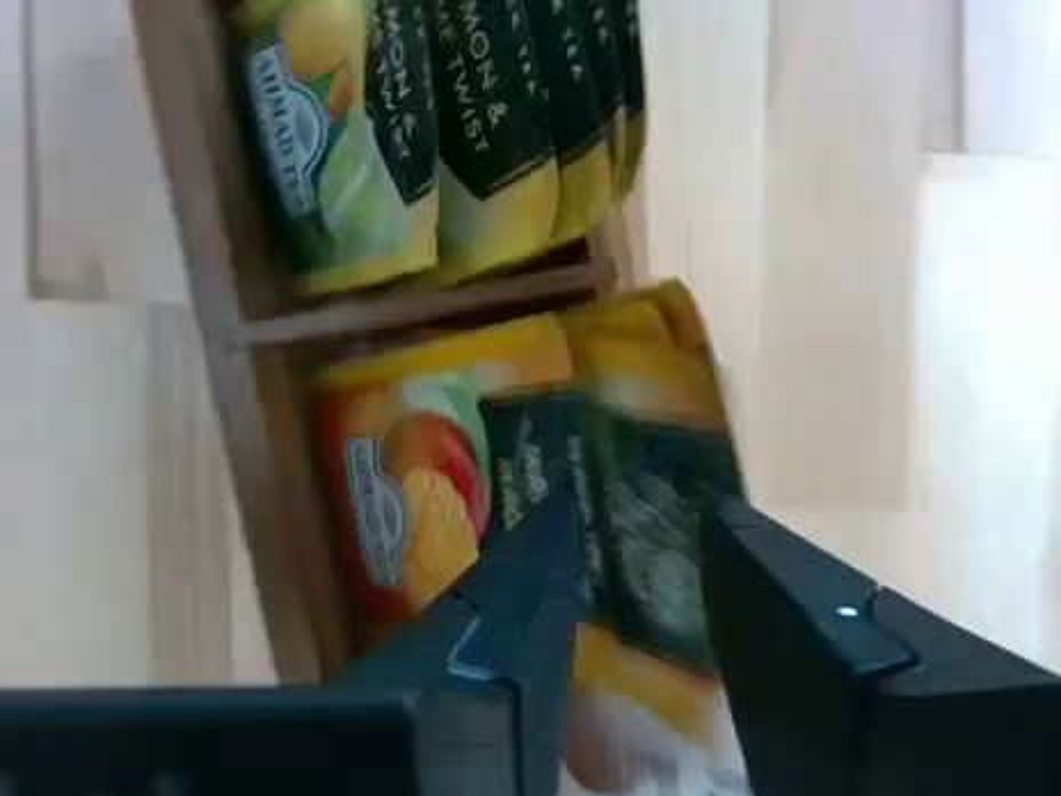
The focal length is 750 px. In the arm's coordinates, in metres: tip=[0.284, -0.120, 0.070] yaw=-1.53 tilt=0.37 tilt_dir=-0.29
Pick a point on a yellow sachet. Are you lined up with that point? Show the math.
Yellow sachet: at (643, 515)
Where the gripper would land: (650, 535)
Error right in the image ≈ 0.000 m
Error up in the image ≈ 0.002 m
Image right, in the arm's axes = (cos(yaw), sin(yaw)) = (cos(-1.53), sin(-1.53)) = (0.041, -0.999)
Image up, in the arm's axes = (-sin(yaw), cos(yaw)) = (0.999, 0.041)
Move = error right * image right + error up * image up = 0.000 * (0.041, -0.999) + 0.002 * (0.999, 0.041) = (0.002, 0.000) m
New position = tip + move = (0.284, -0.120) + (0.002, 0.000) = (0.286, -0.120) m
Length of the move = sqrt(0.002^2 + 0.000^2) = 0.002 m
Lined up (within 0.02 m)? 0.002 < 0.02, so yes
